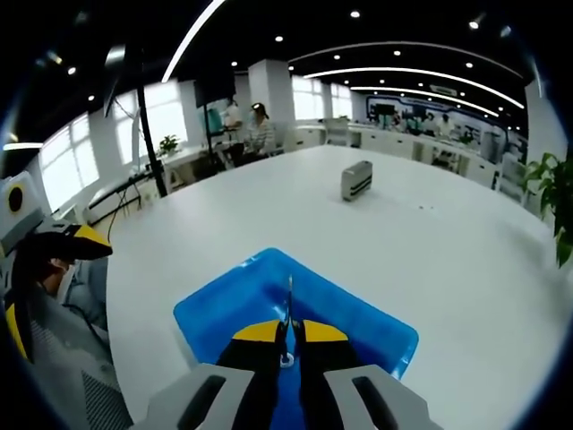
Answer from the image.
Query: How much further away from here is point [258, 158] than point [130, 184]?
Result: about 65.2 inches
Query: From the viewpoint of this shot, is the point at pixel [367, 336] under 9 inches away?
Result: yes
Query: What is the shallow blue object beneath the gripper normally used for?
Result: It is normally used for holding or carrying small items.
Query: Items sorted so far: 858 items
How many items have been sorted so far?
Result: A total of 858 items have been sorted so far.
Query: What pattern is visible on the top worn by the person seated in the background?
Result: The top appears to have a striped pattern.
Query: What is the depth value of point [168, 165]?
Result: about 62.9 inches
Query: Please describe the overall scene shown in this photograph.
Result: The photograph shows a bright, open office with a large white table in the foreground, seen through a wide-angle lens. A gripper with black and yellow fingers is positioned over a blue tray, and a small grey object rests farther away on the table. People, desks, windows and curved ceiling lights are visible in the background.
